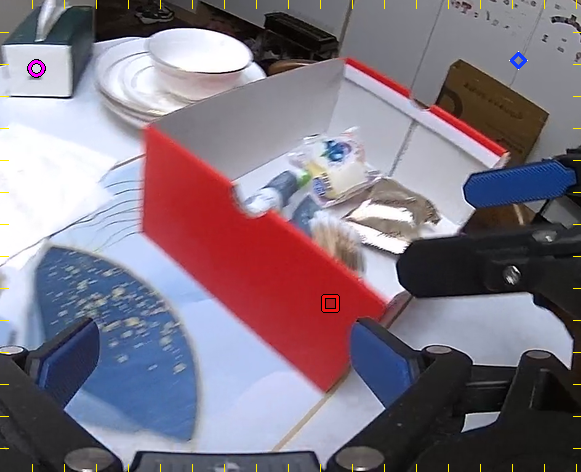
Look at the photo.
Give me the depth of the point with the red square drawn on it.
In camera coordinates, the point with the red square drawn on it has a depth of 27.2 centimetres.
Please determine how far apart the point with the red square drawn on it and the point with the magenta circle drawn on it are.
Between the point with the red square drawn on it and the point with the magenta circle drawn on it, the distance is 43.6 centimetres.
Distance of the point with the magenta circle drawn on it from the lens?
From the viewpoint of this photo, the point with the magenta circle drawn on it is 45.5 centimetres away.
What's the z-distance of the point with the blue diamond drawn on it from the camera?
In this image, the depth of the point with the blue diamond drawn on it is roughly 161.2 centimetres.
